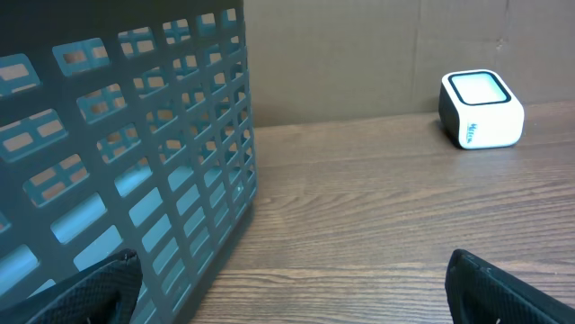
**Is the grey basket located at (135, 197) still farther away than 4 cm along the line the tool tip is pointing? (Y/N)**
Y.

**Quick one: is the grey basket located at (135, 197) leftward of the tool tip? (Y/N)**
Y.

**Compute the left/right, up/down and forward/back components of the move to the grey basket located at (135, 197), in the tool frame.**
Left 9.0 cm, down 2.2 cm and forward 7.5 cm.

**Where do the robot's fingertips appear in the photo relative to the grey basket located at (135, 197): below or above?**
Below.

